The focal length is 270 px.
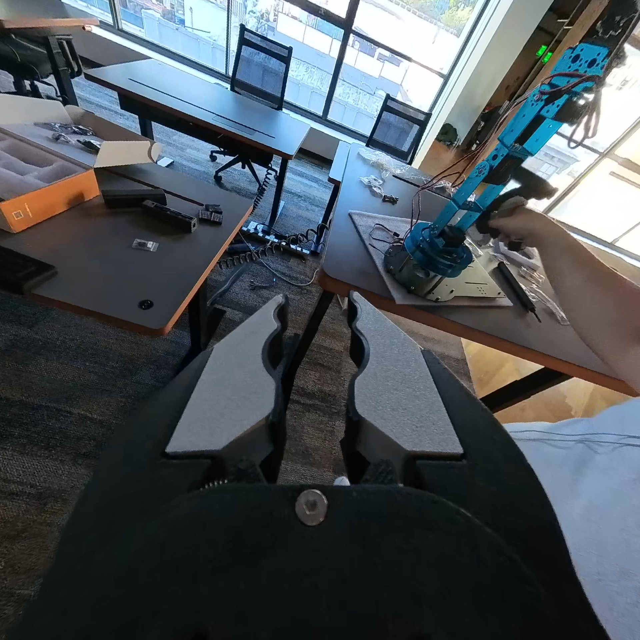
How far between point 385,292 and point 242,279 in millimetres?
1511

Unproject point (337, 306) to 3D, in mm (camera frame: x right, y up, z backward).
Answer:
(130, 96, -1950)

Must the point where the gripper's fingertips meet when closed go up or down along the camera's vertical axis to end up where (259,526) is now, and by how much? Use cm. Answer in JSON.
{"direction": "down", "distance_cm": 5.1}

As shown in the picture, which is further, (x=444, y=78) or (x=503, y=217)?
(x=444, y=78)

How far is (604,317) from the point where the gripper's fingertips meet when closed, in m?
0.504

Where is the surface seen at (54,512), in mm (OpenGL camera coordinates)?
(-897, -650, -907)

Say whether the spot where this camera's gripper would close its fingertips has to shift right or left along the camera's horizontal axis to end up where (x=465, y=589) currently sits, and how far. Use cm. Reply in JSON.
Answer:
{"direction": "right", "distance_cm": 2.3}

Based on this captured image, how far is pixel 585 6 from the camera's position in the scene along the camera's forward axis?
227.4cm

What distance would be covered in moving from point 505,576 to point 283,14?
166.27 inches

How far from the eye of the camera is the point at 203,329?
4.123ft

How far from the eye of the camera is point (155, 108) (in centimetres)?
159.3

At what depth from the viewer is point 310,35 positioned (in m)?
2.858

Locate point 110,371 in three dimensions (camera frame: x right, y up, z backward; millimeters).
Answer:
(-953, -235, -1219)

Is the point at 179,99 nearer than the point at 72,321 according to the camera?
No

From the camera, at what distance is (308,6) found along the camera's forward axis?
8.875 ft

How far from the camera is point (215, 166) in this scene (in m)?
2.591

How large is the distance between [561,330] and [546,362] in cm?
11.6

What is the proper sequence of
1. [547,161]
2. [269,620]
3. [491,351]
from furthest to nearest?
[547,161] > [491,351] > [269,620]

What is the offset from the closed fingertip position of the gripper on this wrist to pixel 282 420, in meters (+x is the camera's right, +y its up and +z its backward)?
(-0.010, -0.043, 0.075)

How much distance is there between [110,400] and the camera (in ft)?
3.781

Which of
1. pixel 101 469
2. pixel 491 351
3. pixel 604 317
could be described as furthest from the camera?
pixel 491 351

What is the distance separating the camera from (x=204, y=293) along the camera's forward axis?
3.617 ft

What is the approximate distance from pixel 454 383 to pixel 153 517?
0.079m

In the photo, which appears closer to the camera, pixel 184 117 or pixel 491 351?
pixel 184 117

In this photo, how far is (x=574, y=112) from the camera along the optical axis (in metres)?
0.303

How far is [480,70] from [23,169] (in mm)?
3617

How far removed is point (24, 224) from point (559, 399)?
3.079 meters
